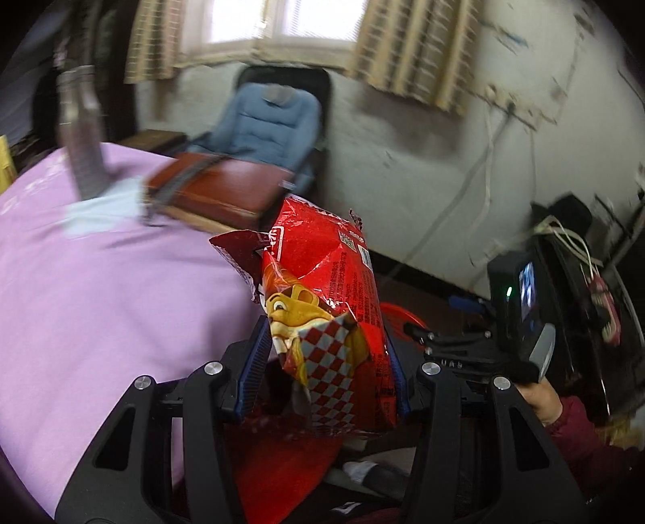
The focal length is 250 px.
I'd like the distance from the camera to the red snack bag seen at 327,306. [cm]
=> 9.1 centimeters
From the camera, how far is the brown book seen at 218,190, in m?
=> 0.199 meters
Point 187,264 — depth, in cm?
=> 18.9 centimeters
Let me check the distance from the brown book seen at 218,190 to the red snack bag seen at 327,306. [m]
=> 0.164 meters
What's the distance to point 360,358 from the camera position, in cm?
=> 8.3 centimeters
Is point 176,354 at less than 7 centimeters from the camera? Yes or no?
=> no
